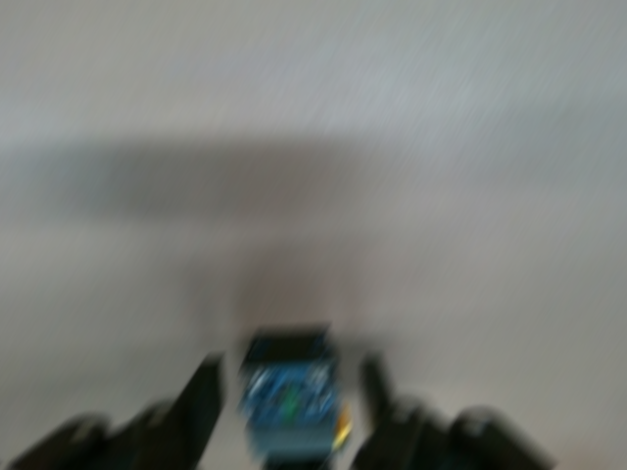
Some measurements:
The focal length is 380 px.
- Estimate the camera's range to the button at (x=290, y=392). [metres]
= 0.136
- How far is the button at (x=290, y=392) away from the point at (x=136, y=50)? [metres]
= 0.132
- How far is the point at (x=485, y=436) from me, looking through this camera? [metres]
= 0.099
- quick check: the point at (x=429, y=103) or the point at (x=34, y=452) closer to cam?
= point at (x=34, y=452)
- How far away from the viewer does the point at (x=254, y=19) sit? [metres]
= 0.130
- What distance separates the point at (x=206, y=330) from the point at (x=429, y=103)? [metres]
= 0.126
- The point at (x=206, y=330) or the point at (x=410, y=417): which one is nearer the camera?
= point at (x=410, y=417)
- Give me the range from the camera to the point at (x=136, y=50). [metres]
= 0.131
